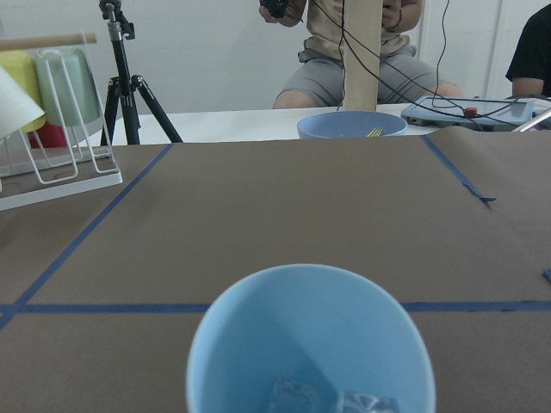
the point at column 3, row 249 vs the point at column 121, row 294 nearer:
The point at column 121, row 294.
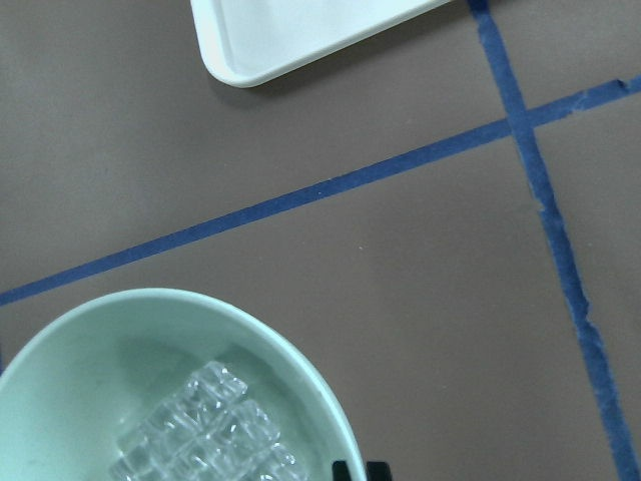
the point at column 609, row 292 vs the point at column 249, row 443 nearer:
The point at column 249, row 443.
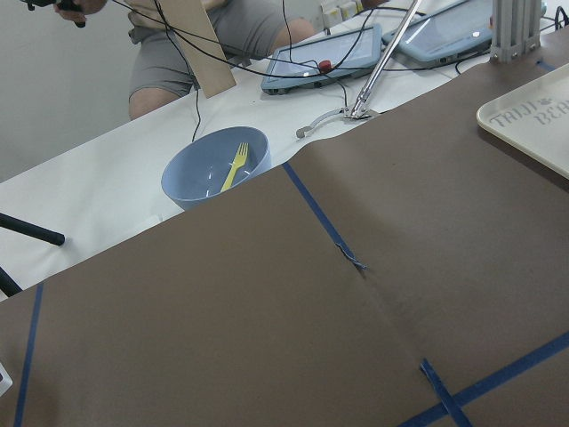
the point at column 236, row 134 vs the point at column 550, row 243 nearer:
The point at column 550, row 243.
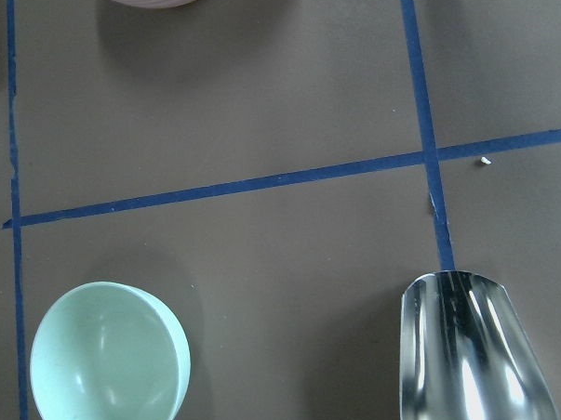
the point at column 102, row 349 vs the point at column 448, row 272 nearer:
The point at column 448, row 272.
